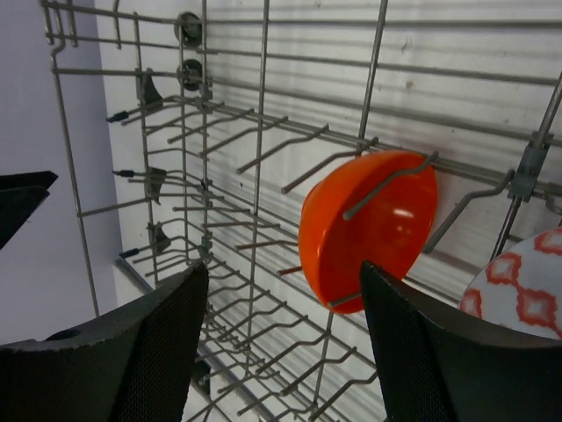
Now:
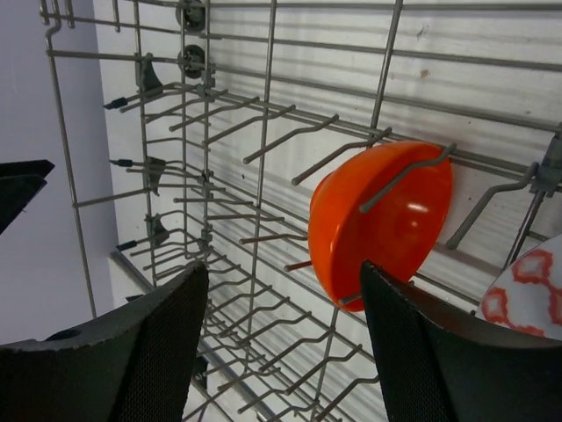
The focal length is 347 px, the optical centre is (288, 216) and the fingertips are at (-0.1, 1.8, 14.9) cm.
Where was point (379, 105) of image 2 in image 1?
[366, 116]
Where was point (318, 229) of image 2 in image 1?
[307, 235]
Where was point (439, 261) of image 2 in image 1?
[427, 264]
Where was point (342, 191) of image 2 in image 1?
[328, 198]
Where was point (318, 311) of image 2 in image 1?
[314, 315]
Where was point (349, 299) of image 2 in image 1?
[338, 302]
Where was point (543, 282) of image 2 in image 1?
[513, 283]
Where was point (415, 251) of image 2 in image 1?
[403, 255]
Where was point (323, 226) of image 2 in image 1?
[311, 232]
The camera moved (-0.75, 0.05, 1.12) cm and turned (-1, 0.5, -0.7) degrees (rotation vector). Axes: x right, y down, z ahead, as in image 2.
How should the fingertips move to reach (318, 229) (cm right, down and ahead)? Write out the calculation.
In image 1: (307, 235)
Lens distortion: small
Corrected for the turn = (307, 235) rotated by (1, -0.5, 0.7) degrees = (304, 229)
Shift in x = 304 - 318 = -14 px
Pixels from centre = 304 - 288 = 16 px
Depth = (focal length × move right - pixels from centre × move ahead) / shift = (347 × (-0.75) - 16 × 1.12) / (-14) = (-260.25 - 17.92) / (-14) = -278.17 / (-14) = 19.9 cm
Right of the camera = (x - centre x) × depth / focal length = (318 - 288) × 19.9 / 347 = 1.7 cm
Down from the camera = (y - centre y) × depth / focal length = (229 - 216) × 19.9 / 347 = 0.7 cm
From the fingertips = (right, down, depth) - fingertips = (1.7, 0.7, 19.9) - (-0.1, 1.8, 14.9) = (1.8, -1.1, 5.0) cm
Would the fingertips close on that exact spot? no
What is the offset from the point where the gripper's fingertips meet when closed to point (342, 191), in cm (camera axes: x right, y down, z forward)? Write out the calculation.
In image 1: (328, 198)
Lens distortion: small
Corrected for the turn = (328, 198) rotated by (1, -0.5, 0.7) degrees = (325, 192)
Shift in x = 325 - 342 = -17 px
Pixels from centre = 325 - 288 = 37 px
Depth = (focal length × move right - pixels from centre × move ahead) / shift = (347 × (-0.75) - 37 × 1.12) / (-17) = (-260.25 - 41.44) / (-17) = -301.69 / (-17) = 17.7 cm
Right of the camera = (x - centre x) × depth / focal length = (342 - 288) × 17.7 / 347 = 2.8 cm
Down from the camera = (y - centre y) × depth / focal length = (191 - 216) × 17.7 / 347 = -1.3 cm
From the fingertips = (right, down, depth) - fingertips = (2.8, -1.3, 17.7) - (-0.1, 1.8, 14.9) = (2.9, -3.1, 2.8) cm
Would the fingertips close on that exact spot? no
